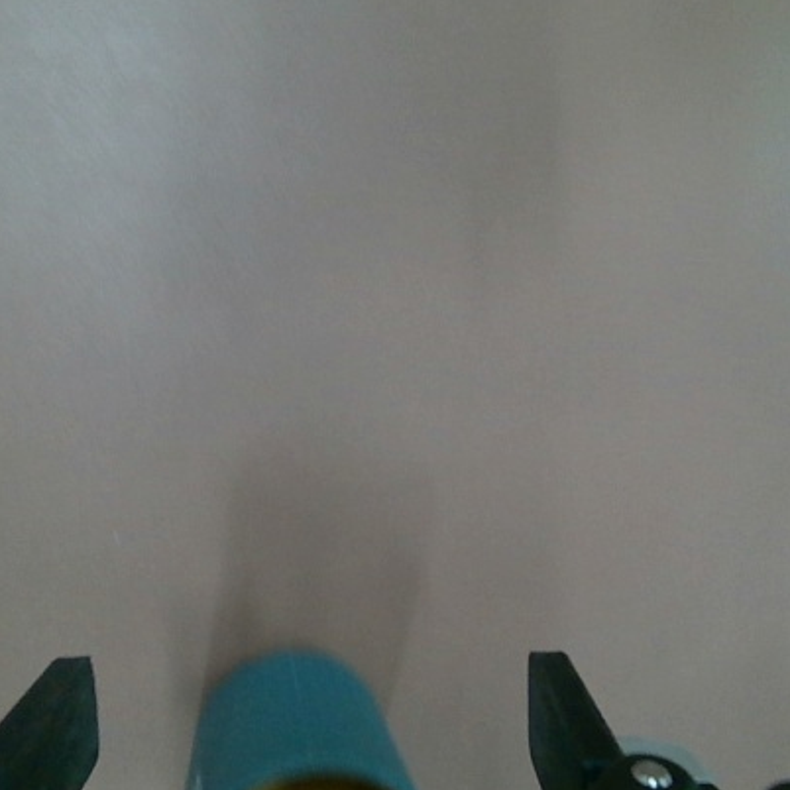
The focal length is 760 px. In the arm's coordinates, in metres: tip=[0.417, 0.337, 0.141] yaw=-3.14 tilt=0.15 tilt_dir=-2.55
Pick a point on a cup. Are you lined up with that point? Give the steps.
Cup: pixel (303, 765)
Where the gripper would land: (288, 530)
Error right in the picture ≈ 0.001 m
Error up in the picture ≈ -0.050 m
Picture right, in the arm's axes = (cos(yaw), sin(yaw)) = (cos(-3.14), sin(-3.14)) = (-1.000, -0.002)
Picture up, in the arm's axes = (-sin(yaw), cos(yaw)) = (0.002, -1.000)
Move = error right × picture right + error up × picture up = 0.001 × (-1.000, -0.002) + (-0.050) × (0.002, -1.000) = (-0.001, 0.050) m
New position = tip + move = (0.417, 0.337) + (-0.001, 0.050) = (0.416, 0.387) m
Length of the move = √((-0.001)² + 0.050²) = 0.050 m
Lined up (within 0.02 m)? 0.050 ≥ 0.02, so no
